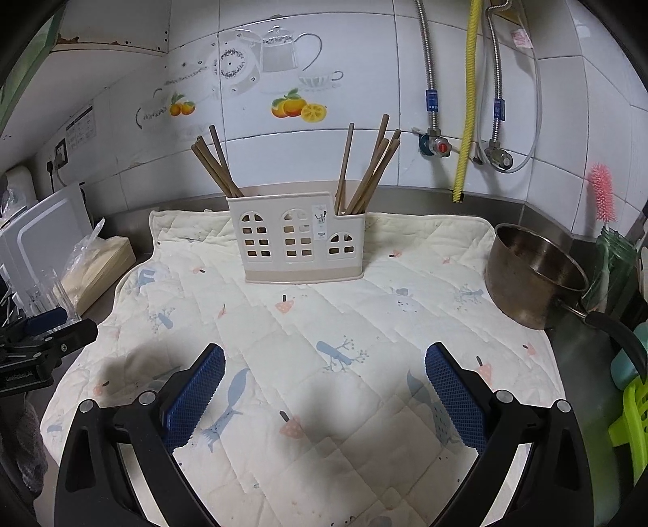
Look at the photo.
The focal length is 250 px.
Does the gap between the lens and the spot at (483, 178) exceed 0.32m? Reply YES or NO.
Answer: YES
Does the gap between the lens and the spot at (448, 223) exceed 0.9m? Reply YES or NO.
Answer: NO
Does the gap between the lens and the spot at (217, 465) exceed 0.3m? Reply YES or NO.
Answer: NO
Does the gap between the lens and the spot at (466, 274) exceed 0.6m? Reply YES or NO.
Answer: NO
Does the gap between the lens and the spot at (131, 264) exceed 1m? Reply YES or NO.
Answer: NO
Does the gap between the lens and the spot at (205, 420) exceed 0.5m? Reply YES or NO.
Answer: NO
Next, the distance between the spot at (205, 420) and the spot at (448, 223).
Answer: 0.500m
